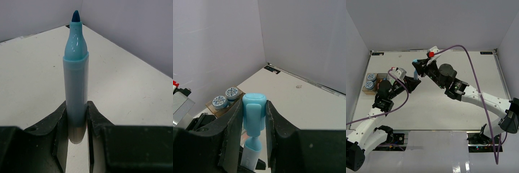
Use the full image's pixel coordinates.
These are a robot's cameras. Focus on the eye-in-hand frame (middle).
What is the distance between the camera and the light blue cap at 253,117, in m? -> 0.137m
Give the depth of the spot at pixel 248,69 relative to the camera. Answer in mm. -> 848mm
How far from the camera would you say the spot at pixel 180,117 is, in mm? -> 143mm
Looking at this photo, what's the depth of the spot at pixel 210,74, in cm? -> 68.5cm
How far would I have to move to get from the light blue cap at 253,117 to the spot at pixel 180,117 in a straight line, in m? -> 0.076m
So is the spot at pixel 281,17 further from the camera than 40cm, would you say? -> yes
